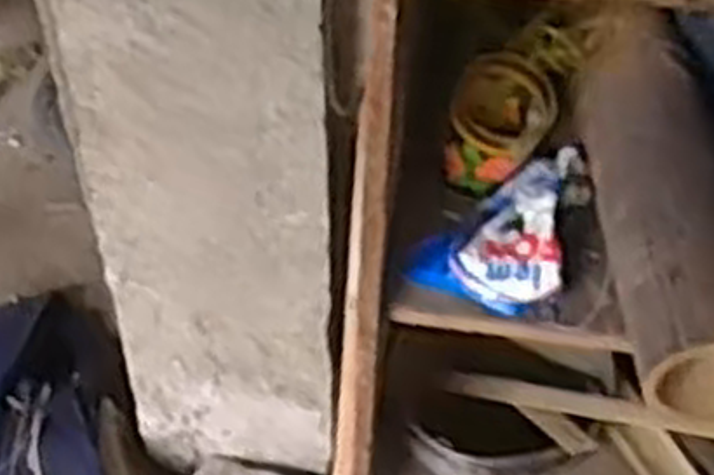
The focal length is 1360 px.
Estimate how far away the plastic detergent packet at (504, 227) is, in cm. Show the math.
Opposite edges: (406, 281), (582, 152)
Actual span ≈ 14.6 cm
Apparent span = √((582 − 406)² + (281 − 152)²) = 218 px
Distance = focal length × actual span / apparent span = 1360 × 14.6 / 218 = 91.1 cm
